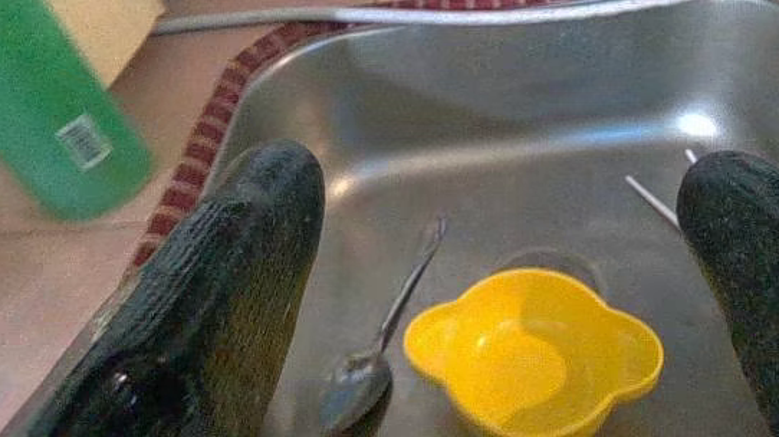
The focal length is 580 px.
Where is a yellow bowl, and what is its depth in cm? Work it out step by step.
Location: (532, 360)
Edges: (469, 288), (606, 420)
Size in the image = sqrt((606 - 469)**2 + (420 - 288)**2) = 190 px
Actual size ~ 10.9 cm
Distance from the camera = focal length * actual size / size in the image = 580 * 10.9 / 190 = 33.3 cm
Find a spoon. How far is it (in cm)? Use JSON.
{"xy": [375, 348], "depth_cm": 40.5}
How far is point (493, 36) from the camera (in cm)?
44.0
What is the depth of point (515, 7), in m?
0.43
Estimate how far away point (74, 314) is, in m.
0.27
